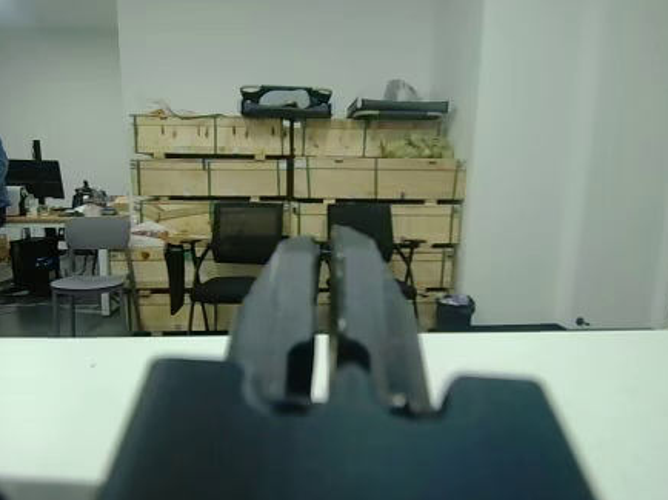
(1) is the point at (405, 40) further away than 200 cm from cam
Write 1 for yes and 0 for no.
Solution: 1
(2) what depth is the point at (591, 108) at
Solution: ~274 cm
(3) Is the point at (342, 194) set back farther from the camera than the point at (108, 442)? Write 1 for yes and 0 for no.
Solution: 1
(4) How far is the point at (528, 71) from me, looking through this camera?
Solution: ~273 cm
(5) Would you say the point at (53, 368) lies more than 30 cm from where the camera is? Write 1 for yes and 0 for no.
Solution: 1
